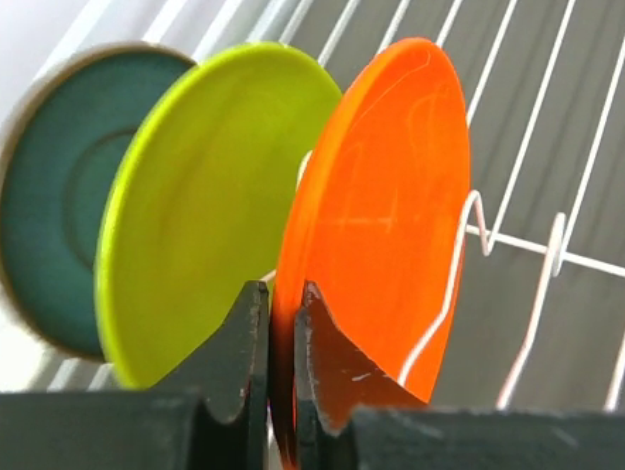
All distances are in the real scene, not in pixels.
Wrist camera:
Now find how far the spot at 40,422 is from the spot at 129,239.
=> It's about 14.5 centimetres.
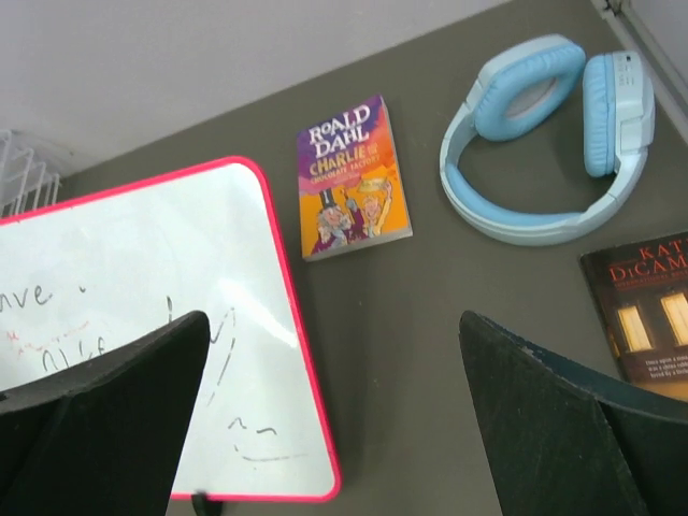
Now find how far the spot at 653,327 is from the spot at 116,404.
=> It's about 39.1 centimetres.
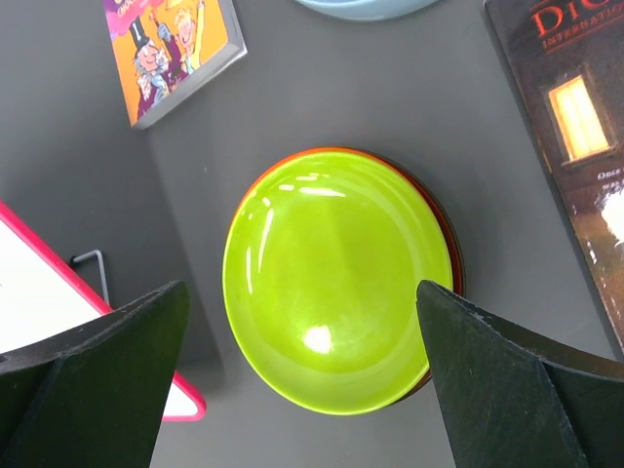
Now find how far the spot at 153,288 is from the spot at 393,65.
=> It's about 26.7 centimetres.
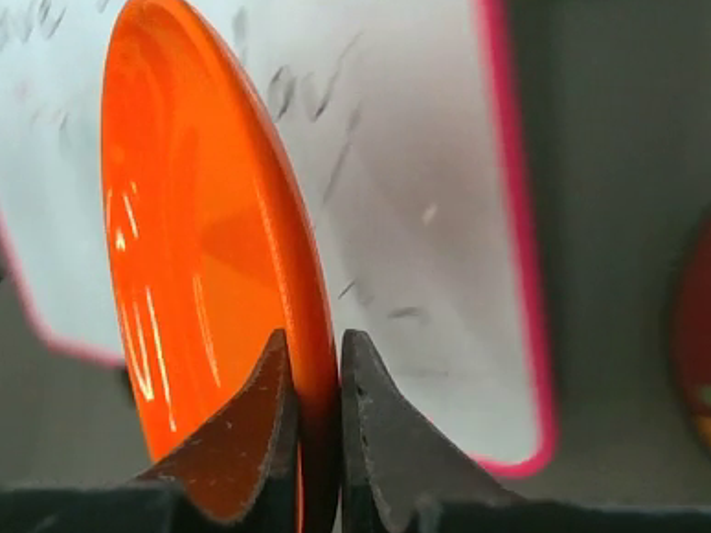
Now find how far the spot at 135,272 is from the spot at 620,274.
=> It's about 20.7 centimetres.
